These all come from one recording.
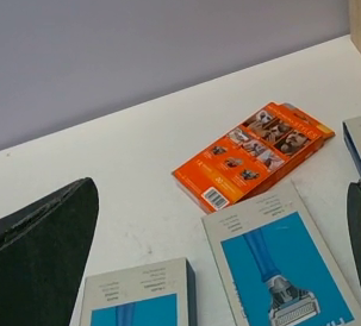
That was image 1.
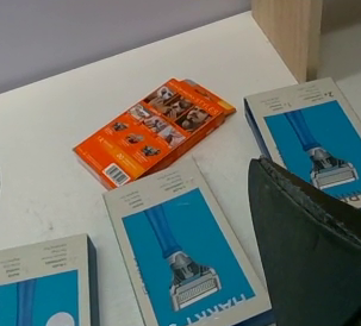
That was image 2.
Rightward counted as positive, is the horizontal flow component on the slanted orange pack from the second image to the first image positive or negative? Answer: positive
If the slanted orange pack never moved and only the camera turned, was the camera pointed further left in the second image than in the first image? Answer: no
